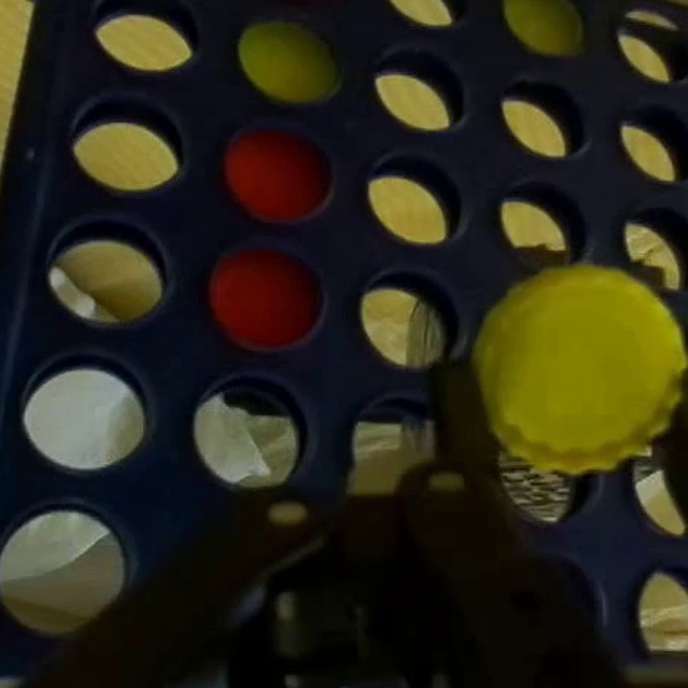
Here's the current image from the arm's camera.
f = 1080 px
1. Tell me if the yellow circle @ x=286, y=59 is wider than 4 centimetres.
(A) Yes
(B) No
B
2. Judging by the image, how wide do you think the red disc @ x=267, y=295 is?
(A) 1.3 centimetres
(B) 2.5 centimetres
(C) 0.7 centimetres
B
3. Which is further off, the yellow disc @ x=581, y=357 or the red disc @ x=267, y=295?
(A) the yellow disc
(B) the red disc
B
